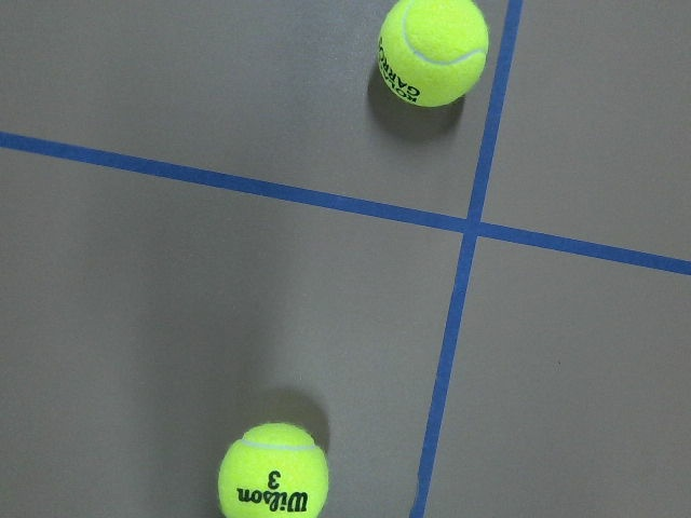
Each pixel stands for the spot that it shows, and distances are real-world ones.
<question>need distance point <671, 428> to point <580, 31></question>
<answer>Going straight from point <671, 428> to point <580, 31> covers 29.6 centimetres.</answer>
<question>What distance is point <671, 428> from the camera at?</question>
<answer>Point <671, 428> appears at a camera distance of 36.6 centimetres.</answer>
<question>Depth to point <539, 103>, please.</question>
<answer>The distance between the lens and point <539, 103> is 35.1 centimetres.</answer>
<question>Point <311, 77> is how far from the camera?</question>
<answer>The camera is separated from point <311, 77> by 34.3 centimetres.</answer>
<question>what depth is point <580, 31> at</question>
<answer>Seen from the camera, point <580, 31> lies at a depth of 35.1 centimetres.</answer>
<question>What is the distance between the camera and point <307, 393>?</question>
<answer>The z-distance from the camera to point <307, 393> is 35.1 centimetres.</answer>
